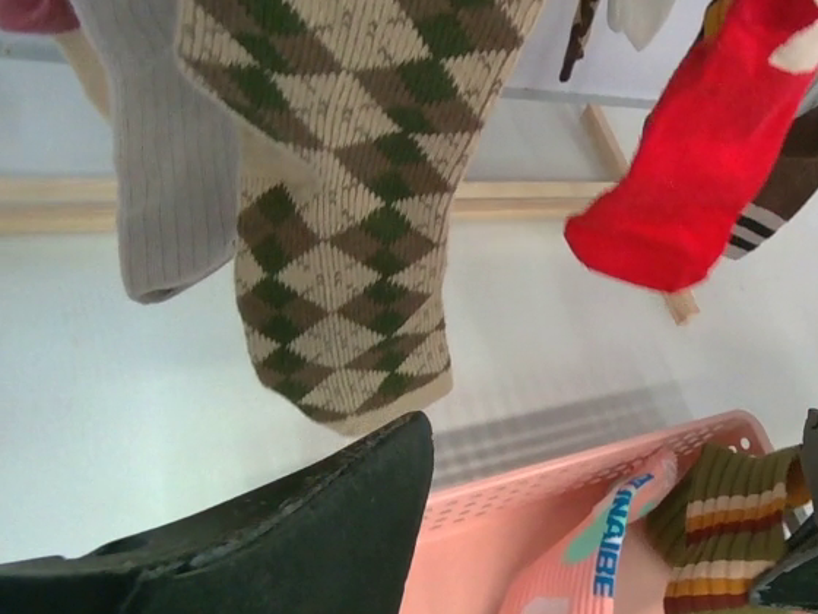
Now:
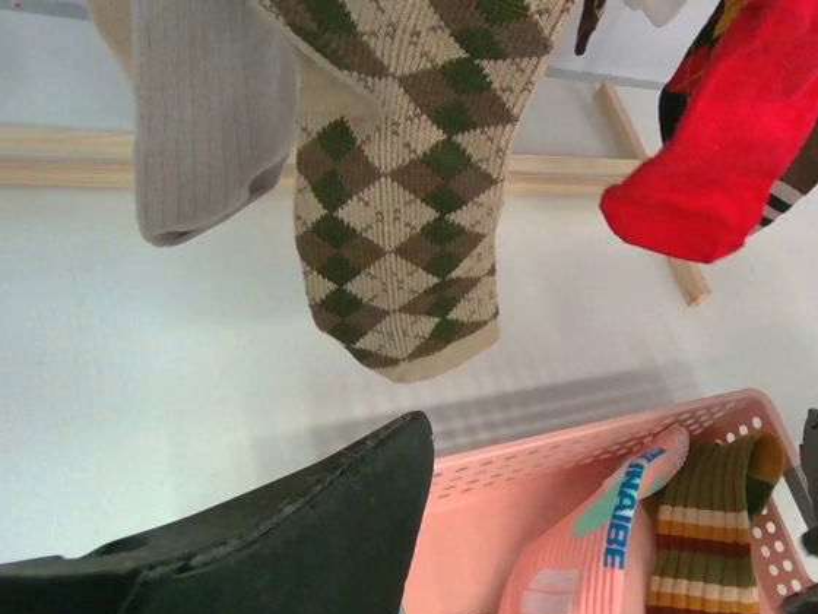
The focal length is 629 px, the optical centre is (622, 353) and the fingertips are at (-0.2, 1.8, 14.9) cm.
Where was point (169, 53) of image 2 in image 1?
[147, 129]
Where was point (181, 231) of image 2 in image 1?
[167, 289]
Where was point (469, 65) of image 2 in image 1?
[403, 139]
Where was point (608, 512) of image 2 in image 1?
[597, 540]
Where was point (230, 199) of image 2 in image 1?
[213, 256]
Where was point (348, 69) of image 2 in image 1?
[283, 141]
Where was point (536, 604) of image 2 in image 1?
out of view
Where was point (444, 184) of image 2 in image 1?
[385, 249]
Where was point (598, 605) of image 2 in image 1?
out of view
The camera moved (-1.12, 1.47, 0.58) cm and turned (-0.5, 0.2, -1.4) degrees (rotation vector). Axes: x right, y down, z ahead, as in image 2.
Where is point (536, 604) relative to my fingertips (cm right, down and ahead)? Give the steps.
Match in image 1: out of view, so can't triangulate
Estimated depth ≈ 36.9 cm
Right of the camera = (x - centre x) * depth / focal length = (536 - 622) * 36.9 / 629 = -5.0 cm
Down from the camera = (y - centre y) * depth / focal length = (604 - 353) * 36.9 / 629 = 14.7 cm
Offset = (right, down, depth) - fingertips = (-5.0, 14.7, 36.9) - (-0.2, 1.8, 14.9) = (-4.8, 12.9, 22.0) cm
Between the fingers? no
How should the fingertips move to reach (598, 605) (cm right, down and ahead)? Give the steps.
Match in image 1: out of view, so can't triangulate
Estimated depth ≈ 35.2 cm
Right of the camera = (x - centre x) * depth / focal length = (598 - 622) * 35.2 / 629 = -1.3 cm
Down from the camera = (y - centre y) * depth / focal length = (605 - 353) * 35.2 / 629 = 14.1 cm
Offset = (right, down, depth) - fingertips = (-1.3, 14.1, 35.2) - (-0.2, 1.8, 14.9) = (-1.1, 12.3, 20.3) cm
Between the fingers? no
